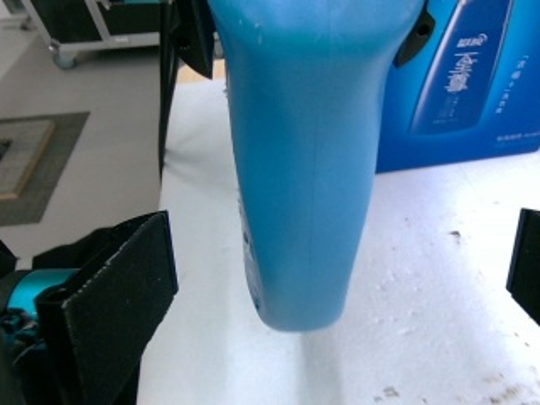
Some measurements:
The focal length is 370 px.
Prompt: Work out how far the bottle at (302, 169) is from the camera's viewpoint. Use cm. A rough figure will do.
Response: Its depth is about 9 centimeters.

Prompt: Determine whether pixel (257, 341) or pixel (459, 210) is closer to the camera.
Response: Going with pixel (257, 341).

Prompt: Going by depth from the camera, is pixel (17, 112) the nearer one relative to pixel (262, 66)?
Response: no

Prompt: How far into the scene is pixel (471, 247), counting from the camera? Use cm. A rough figure will do.
Response: 29 centimeters.

Prompt: Checking: how far is pixel (137, 145) from my camera right now? Use cm. A rough figure will do.
Response: Pixel (137, 145) sits about 143 centimeters away.

